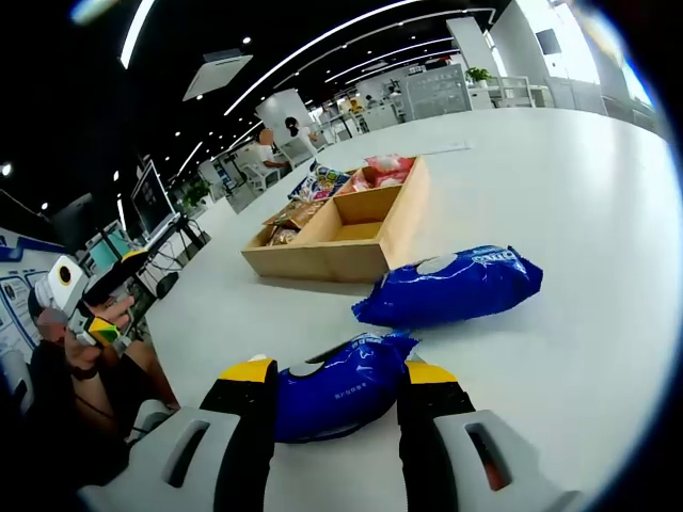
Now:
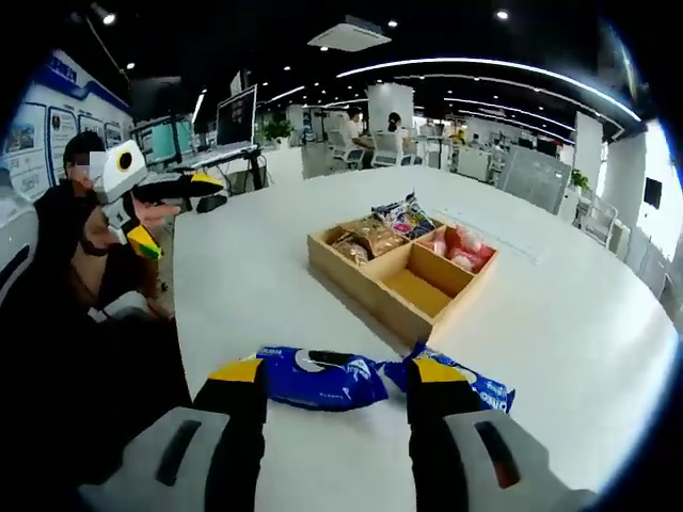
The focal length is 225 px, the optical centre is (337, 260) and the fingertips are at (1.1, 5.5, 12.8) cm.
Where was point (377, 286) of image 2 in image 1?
[311, 248]
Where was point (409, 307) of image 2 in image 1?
[345, 244]
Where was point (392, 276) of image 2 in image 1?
[332, 237]
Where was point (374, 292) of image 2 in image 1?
[314, 257]
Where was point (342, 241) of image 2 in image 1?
[273, 237]
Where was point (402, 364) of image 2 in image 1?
[374, 298]
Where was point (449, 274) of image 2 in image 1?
[382, 200]
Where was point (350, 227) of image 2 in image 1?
[272, 220]
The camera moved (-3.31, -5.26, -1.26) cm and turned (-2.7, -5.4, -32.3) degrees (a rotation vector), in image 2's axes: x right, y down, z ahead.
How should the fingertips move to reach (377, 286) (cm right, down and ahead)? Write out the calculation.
Same point in image 1: (311, 248)
Lens distortion: small
Without the rotation = (311, 248) rotated by (2.7, 5.4, 32.3) degrees = (344, 232)
Disparity in y = 232 - 286 = -54 px
Pixels from centre = 232 - 260 = -28 px
Depth = (focal length · move down - pixels from centre · move ahead) / disparity = (225 · (-5.26) - (-28) · (-1.26)) / (-54) = (-1183.5 - 35.28) / (-54) = -1218.78 / (-54) = 22.6 cm
Right of the camera = (x - centre x) · depth / focal length = (377 - 337) · 22.6 / 225 = 4.0 cm
Down from the camera = (y - centre y) · depth / focal length = (286 - 260) · 22.6 / 225 = 2.6 cm
Offset = (right, down, depth) - fingertips = (4.0, 2.6, 22.6) - (1.1, 5.5, 12.8) = (2.9, -2.9, 9.8) cm
Between the fingers? no
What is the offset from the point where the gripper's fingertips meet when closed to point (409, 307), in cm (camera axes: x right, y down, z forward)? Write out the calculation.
Same point in image 1: (345, 244)
Lens distortion: small
Without the rotation = (345, 244) rotated by (2.7, 5.4, 32.3) degrees = (376, 246)
Disparity in y = 246 - 307 = -61 px
Pixels from centre = 246 - 260 = -14 px
Depth = (focal length · move down - pixels from centre · move ahead) / disparity = (225 · (-5.26) - (-14) · (-1.26)) / (-61) = (-1183.5 - 17.64) / (-61) = -1201.14 / (-61) = 19.7 cm
Right of the camera ≈ 6.6 cm
Down from the camera ≈ 4.4 cm
Offset = (right, down, depth) - fingertips = (6.6, 4.4, 19.7) - (1.1, 5.5, 12.8) = (5.5, -1.1, 6.9) cm
Between the fingers? no
